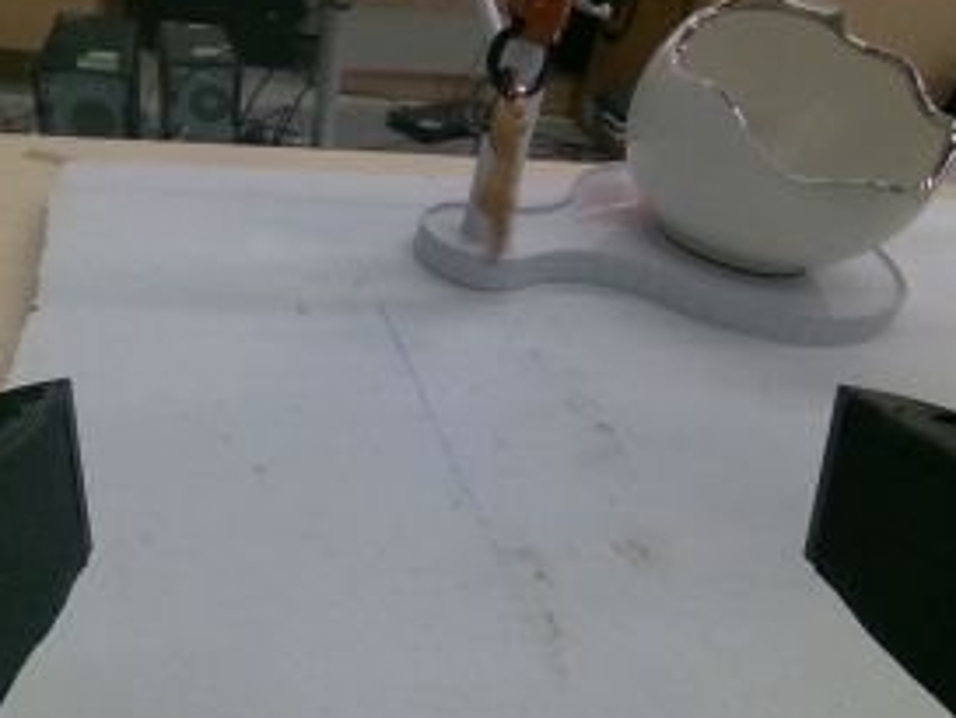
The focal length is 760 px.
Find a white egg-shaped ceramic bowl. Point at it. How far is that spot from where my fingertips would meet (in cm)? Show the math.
Where the fingertips would meet: pixel (436, 421), depth ~ 11.4 cm
White egg-shaped ceramic bowl: pixel (789, 134), depth ~ 39.1 cm
Ahead = object depth - fingertip depth = 39.1 - 11.4 = 27.7 cm
Right of the fingertips ~ 20.6 cm
Down from the fingertips ~ -13.0 cm
Straight-line distance = sqrt(ahead**2 + right**2 + down**2) = sqrt(27.7**2 + 20.6**2 + (-13.0)**2) = 36.9 cm
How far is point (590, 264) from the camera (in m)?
0.346
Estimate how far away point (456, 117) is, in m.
2.399
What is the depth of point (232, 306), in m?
0.294
